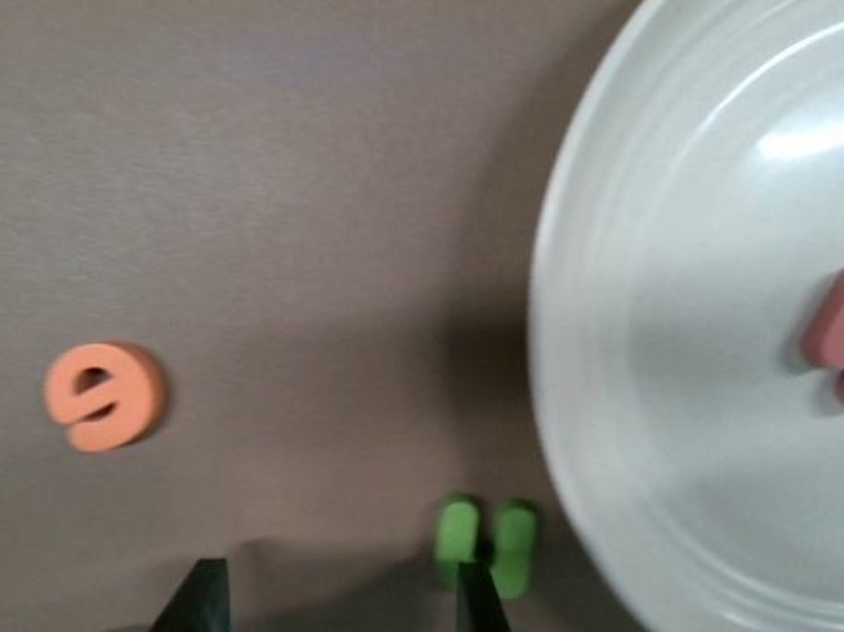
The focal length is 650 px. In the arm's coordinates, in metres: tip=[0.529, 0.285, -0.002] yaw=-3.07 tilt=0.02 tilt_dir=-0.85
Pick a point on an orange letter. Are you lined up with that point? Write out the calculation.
Orange letter: at (109, 411)
Where the gripper would land: (347, 587)
Offset right in the image ≈ -0.057 m
Offset up in the image ≈ 0.048 m
Image right, in the arm's axes = (cos(yaw), sin(yaw)) = (cos(-3.07), sin(-3.07)) = (-0.997, -0.072)
Image up, in the arm's axes = (-sin(yaw), cos(yaw)) = (0.072, -0.997)
Move = offset right × image right + offset up × image up = -0.057 × (-0.997, -0.072) + 0.048 × (0.072, -0.997) = (0.060, -0.044) m
Target = tip + move = (0.529, 0.285) + (0.060, -0.044) = (0.589, 0.241) m
Distance to move = √(0.060² + (-0.044)²) = 0.074 m
Lined up (within 0.02 m)? 0.074 ≥ 0.02, so no
